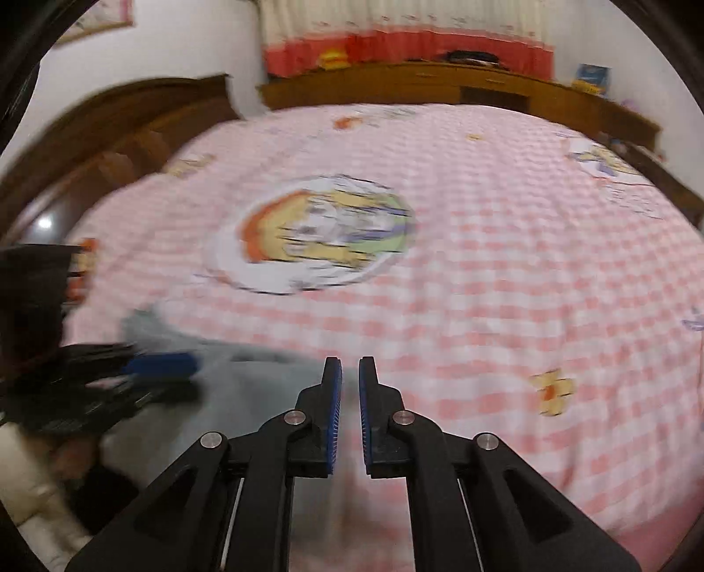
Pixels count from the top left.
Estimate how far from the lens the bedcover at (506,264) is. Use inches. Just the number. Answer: 10.9
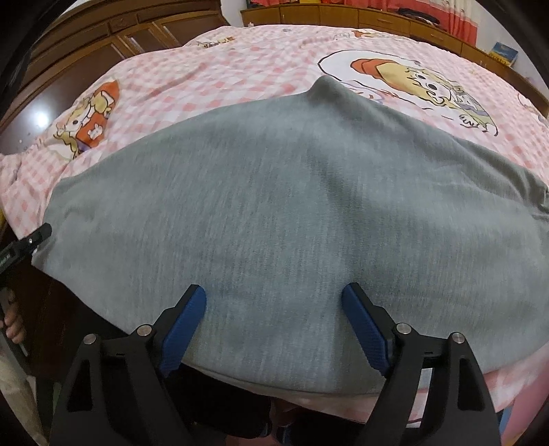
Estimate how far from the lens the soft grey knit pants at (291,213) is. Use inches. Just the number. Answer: 4.6
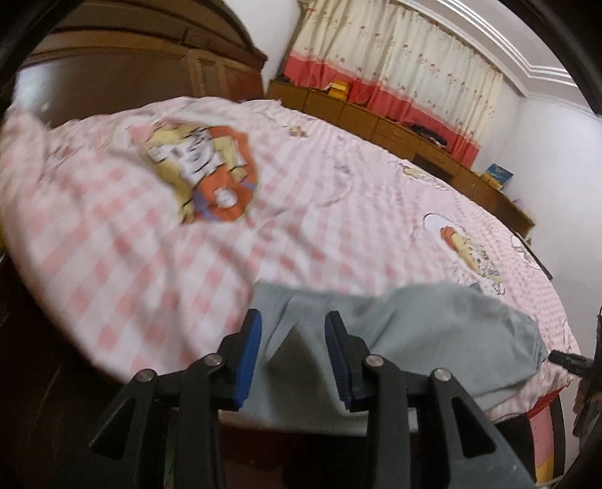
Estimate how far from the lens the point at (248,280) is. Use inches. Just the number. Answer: 9.3
